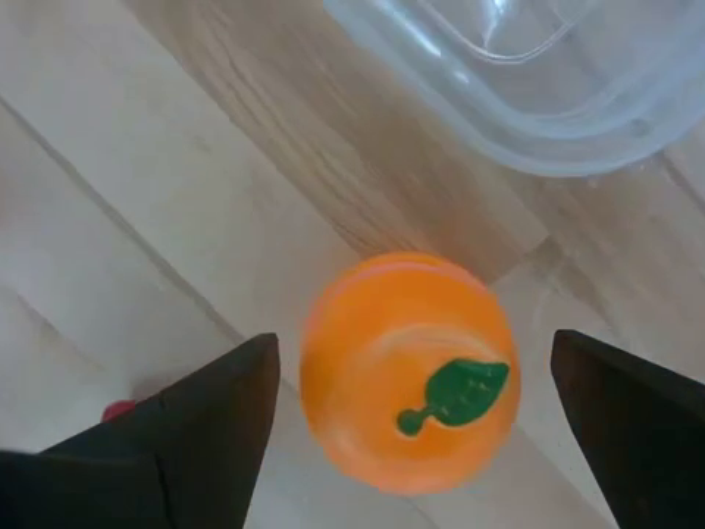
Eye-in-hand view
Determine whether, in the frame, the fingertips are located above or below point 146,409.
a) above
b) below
a
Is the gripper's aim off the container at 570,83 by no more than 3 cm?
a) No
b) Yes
a
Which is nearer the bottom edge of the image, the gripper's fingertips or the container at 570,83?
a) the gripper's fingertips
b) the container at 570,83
a
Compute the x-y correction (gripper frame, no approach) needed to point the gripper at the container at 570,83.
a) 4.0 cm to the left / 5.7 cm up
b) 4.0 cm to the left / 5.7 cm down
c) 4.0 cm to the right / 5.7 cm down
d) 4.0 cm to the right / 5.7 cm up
d
